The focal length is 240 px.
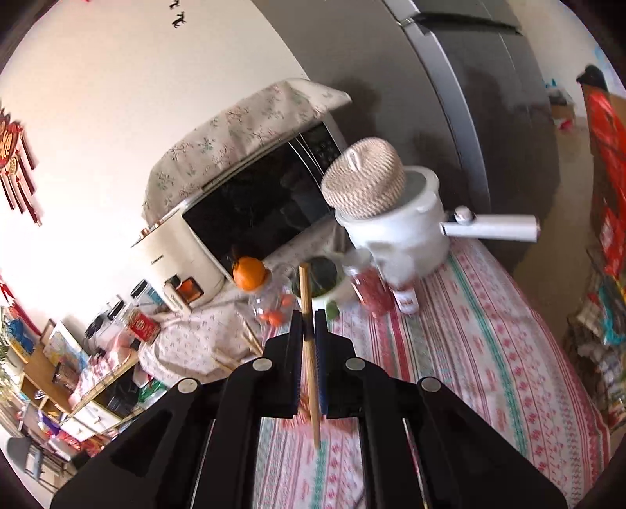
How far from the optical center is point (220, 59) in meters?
0.668

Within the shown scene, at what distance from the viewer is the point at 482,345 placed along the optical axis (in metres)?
0.315

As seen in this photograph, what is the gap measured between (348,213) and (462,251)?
0.976ft

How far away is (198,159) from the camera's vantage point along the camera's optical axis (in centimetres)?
51.1

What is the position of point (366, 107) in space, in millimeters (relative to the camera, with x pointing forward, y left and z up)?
(646, -185, 483)

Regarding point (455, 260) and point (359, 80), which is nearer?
point (455, 260)

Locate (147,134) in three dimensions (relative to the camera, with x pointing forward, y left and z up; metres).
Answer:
(0.708, 0.646, 0.498)

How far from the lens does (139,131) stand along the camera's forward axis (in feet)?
2.268

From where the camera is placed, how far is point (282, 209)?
0.656 metres

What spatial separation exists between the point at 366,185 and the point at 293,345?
353 millimetres

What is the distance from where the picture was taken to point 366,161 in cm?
44.9

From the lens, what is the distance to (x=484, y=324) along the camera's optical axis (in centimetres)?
33.7

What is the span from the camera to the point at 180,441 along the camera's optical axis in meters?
0.043

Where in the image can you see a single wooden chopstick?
(309, 352)

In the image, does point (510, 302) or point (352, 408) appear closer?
point (352, 408)

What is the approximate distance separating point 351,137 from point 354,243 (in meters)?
0.552

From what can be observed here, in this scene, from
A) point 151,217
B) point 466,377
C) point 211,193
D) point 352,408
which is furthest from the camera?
point 211,193

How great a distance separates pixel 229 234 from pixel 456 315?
57.8 cm
